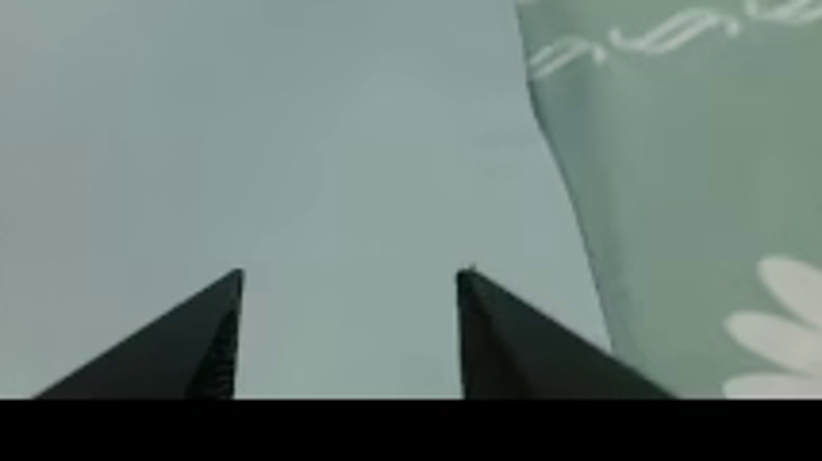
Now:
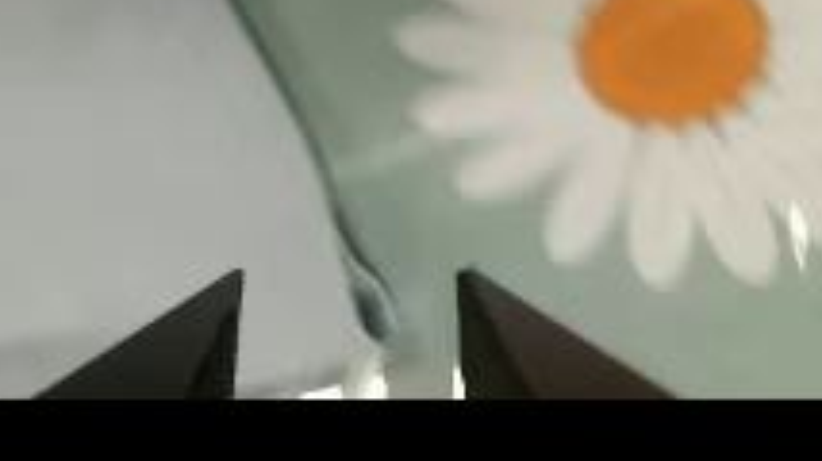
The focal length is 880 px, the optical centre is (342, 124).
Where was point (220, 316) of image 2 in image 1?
on the gripper
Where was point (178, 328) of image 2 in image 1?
on the gripper
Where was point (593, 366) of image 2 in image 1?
on the gripper
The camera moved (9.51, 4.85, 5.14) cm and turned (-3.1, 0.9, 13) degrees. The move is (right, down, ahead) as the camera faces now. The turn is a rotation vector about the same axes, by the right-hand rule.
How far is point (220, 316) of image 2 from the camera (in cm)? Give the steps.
In image 1: it moves with the camera, so can't triangulate
Depth ≈ 16.6 cm
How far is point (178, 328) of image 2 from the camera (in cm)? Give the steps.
In image 1: it moves with the camera, so can't triangulate
Depth ≈ 15.7 cm
